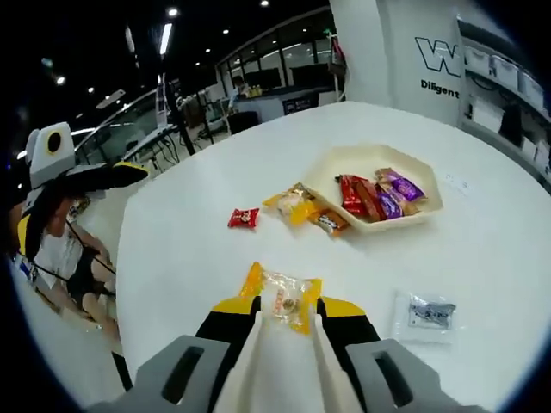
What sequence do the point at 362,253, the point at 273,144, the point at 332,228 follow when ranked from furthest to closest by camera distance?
the point at 273,144 → the point at 332,228 → the point at 362,253

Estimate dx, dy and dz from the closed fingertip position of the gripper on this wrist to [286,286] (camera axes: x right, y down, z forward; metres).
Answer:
(-0.011, 0.015, 0.042)

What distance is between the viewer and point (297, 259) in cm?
19.4

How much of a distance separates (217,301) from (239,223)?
111mm

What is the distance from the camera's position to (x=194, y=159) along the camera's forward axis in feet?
1.71

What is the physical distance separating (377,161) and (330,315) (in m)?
0.31

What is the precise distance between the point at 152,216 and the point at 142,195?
189 mm

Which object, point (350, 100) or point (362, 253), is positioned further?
point (350, 100)

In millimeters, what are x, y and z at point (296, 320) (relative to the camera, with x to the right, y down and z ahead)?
(9, 94, 143)

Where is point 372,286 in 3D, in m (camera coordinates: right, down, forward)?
(0.083, 0.069, 0.152)

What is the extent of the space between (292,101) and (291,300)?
228.7cm

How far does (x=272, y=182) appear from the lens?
1.045 ft

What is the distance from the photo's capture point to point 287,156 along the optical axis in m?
0.39

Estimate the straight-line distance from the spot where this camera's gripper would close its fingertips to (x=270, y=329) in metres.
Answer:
0.06

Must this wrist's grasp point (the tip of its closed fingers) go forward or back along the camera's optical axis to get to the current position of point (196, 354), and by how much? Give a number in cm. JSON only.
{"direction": "back", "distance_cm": 7.9}

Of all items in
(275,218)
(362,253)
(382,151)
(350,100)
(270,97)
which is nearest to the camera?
(362,253)

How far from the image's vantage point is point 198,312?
15.9cm

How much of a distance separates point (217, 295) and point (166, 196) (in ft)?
1.06

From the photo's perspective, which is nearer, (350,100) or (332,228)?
(332,228)

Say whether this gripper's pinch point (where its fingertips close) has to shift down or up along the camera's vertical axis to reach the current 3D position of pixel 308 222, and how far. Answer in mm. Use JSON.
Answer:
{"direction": "up", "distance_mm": 46}

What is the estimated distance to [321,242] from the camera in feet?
0.67

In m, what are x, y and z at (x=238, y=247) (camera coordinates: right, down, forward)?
(-0.059, 0.040, 0.221)

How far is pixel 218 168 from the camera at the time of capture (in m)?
0.42

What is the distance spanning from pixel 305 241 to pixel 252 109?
8.601 feet

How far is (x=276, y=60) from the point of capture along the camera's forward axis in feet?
10.15

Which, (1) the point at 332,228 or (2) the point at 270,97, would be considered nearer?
(1) the point at 332,228

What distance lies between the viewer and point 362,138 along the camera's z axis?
41.3 centimetres
